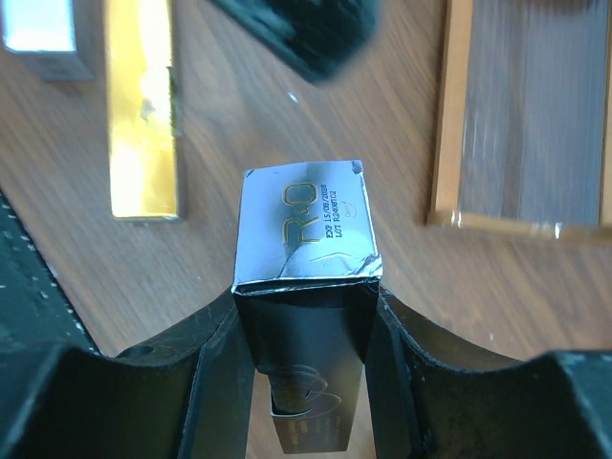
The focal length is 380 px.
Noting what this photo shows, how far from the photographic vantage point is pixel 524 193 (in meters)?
0.351

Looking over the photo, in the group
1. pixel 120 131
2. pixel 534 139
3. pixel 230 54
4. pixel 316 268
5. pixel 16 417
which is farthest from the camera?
pixel 534 139

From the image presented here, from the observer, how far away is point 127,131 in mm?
243

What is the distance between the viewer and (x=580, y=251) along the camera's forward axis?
0.363m

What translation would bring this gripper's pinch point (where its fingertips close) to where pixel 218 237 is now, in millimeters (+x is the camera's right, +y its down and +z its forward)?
(-74, -16, 150)

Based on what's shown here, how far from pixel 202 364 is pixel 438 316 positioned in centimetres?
29.4

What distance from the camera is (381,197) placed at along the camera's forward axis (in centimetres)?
32.6

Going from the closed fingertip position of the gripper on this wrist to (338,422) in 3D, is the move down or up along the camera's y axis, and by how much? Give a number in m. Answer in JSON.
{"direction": "down", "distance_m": 0.062}

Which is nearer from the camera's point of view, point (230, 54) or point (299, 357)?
point (299, 357)

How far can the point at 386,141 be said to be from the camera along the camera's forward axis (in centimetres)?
32.9

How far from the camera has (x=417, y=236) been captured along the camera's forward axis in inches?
13.05

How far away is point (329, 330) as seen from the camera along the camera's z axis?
0.112 m

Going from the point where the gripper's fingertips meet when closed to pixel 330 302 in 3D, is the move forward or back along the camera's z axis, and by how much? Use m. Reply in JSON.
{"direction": "back", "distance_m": 0.047}

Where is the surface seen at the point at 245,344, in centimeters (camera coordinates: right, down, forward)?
(-2.1, 3.3, 11.4)

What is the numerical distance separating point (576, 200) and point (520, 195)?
0.062 metres

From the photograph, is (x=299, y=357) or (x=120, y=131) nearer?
(x=299, y=357)

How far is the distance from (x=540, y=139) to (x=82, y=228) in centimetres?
40.8

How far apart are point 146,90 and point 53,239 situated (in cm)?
13.2

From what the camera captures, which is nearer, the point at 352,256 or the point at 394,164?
the point at 352,256

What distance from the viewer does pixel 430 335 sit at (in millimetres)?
84

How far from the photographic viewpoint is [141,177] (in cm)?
24.4

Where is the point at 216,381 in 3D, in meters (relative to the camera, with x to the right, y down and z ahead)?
(-0.022, 0.032, 0.083)

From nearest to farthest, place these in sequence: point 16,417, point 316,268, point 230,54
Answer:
point 16,417, point 316,268, point 230,54

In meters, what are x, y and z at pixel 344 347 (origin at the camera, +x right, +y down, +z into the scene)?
(0.010, 0.036, 0.121)

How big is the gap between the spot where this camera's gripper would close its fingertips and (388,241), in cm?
18.9

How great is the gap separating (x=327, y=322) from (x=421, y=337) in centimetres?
3.3

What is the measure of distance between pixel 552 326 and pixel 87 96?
0.449m
